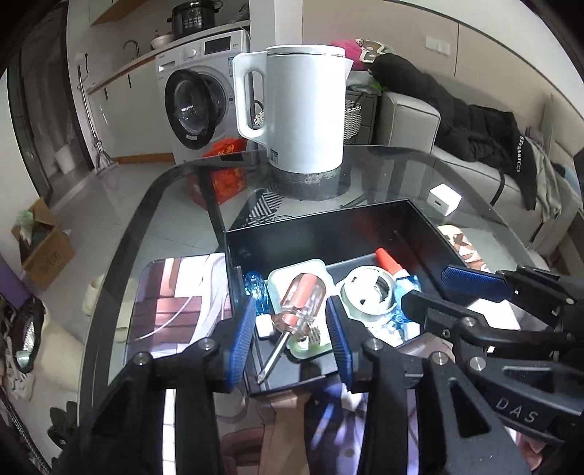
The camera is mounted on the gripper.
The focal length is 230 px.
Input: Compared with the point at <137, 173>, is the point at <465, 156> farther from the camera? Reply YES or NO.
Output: NO
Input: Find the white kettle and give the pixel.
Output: <303, 110>
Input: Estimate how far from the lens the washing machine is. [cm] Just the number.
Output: 96.8
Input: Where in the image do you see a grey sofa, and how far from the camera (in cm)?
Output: <409, 121>, 62.7cm
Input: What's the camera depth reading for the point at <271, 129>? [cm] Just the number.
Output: 35.7
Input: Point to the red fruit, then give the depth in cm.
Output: can't see any red fruit
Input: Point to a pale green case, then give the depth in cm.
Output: <310, 345>, 15.3cm
